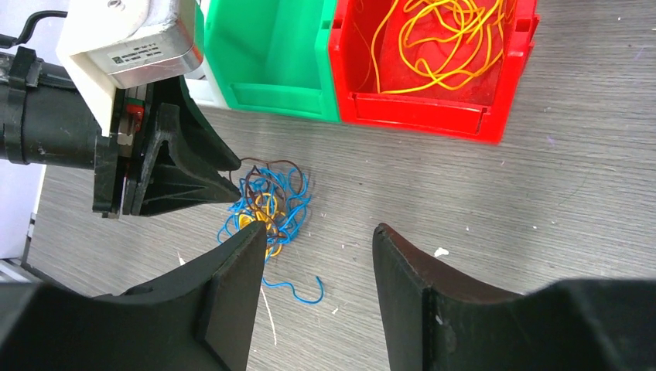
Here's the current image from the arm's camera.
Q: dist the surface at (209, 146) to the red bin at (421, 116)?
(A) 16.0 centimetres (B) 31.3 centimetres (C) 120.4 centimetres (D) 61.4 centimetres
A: (A)
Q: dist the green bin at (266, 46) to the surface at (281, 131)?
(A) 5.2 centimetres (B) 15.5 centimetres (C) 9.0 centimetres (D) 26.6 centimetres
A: (C)
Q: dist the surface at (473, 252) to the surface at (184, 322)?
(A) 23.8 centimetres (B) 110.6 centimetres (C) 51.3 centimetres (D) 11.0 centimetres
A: (A)
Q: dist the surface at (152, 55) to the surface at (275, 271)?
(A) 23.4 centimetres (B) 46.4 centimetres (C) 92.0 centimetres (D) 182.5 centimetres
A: (A)
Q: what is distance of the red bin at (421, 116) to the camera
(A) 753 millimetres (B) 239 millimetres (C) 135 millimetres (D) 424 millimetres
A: (B)
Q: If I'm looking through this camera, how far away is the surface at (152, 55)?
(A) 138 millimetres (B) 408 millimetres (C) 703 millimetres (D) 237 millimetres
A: (A)
